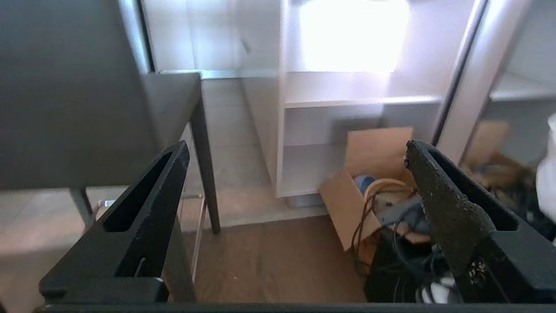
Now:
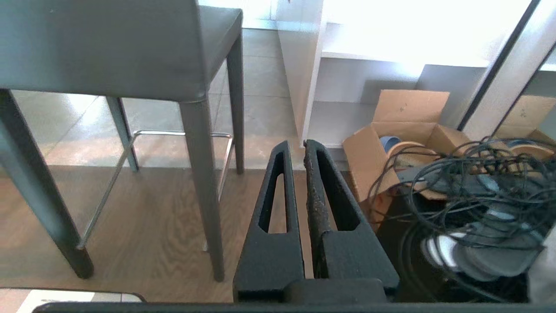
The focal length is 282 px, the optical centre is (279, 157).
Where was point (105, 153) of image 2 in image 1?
[65, 229]
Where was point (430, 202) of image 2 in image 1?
[416, 247]
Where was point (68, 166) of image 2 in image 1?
[20, 254]
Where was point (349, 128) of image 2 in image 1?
[322, 171]
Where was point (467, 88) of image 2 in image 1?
[428, 122]
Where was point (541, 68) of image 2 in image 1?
[489, 99]
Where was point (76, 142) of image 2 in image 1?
[30, 223]
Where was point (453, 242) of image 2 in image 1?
[446, 292]
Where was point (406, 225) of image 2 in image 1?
[396, 276]
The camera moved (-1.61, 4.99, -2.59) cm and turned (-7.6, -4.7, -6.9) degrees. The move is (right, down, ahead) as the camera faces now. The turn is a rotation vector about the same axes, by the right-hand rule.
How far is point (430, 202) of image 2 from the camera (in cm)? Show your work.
Same point in image 1: (416, 247)
Lens distortion: small
With the camera's turn undone = (416, 247) rotated by (7.6, 4.7, 6.9) degrees = (430, 227)
Disparity in y = 227 - 202 = 25 px
Pixels from centre = 227 - 157 = 70 px
Depth = (focal length × move down - pixels from centre × move ahead) / disparity = (282 × 4.99 - 70 × (-2.59)) / 25 = (1407.18 - (-181.3)) / 25 = 1588.48 / 25 = 63.5 cm
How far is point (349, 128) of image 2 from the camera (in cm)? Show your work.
Same point in image 1: (322, 171)
Lens distortion: small
With the camera's turn undone = (322, 171) rotated by (7.6, 4.7, 6.9) degrees = (346, 140)
Disparity in y = 140 - 128 = 12 px
Pixels from centre = 140 - 157 = -17 px
Depth = (focal length × move down - pixels from centre × move ahead) / disparity = (282 × 4.99 - (-17) × (-2.59)) / 12 = (1407.18 - 44.03) / 12 = 1363.15 / 12 = 113.6 cm
